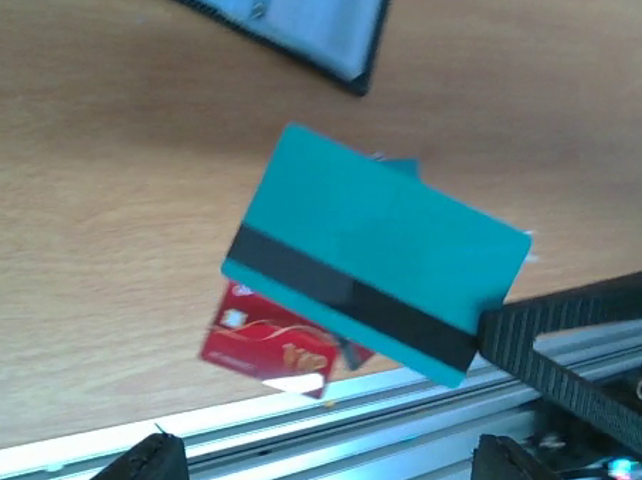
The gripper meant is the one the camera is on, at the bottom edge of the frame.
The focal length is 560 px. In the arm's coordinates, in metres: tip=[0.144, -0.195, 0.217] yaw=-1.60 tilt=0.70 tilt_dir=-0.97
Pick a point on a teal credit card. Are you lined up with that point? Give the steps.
Teal credit card: at (347, 242)
Going straight down, the gripper lands at: (92, 316)
Gap right in the picture ≈ 0.046 m
Gap up in the picture ≈ 0.038 m
Picture right, in the arm's axes = (cos(yaw), sin(yaw)) = (cos(-1.60), sin(-1.60)) = (-0.029, -1.000)
Picture up, in the arm's axes = (-sin(yaw), cos(yaw)) = (1.000, -0.029)
Move = gap right × picture right + gap up × picture up = 0.046 × (-0.029, -1.000) + 0.038 × (1.000, -0.029) = (0.037, -0.047) m
Target = tip + move = (0.144, -0.195) + (0.037, -0.047) = (0.181, -0.242) m
Length of the move = √(0.037² + (-0.047)²) = 0.060 m
Lined up (within 0.02 m)? 0.060 ≥ 0.02, so no
